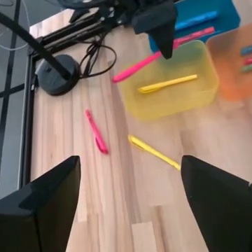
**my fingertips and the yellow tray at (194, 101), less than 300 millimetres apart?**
No.

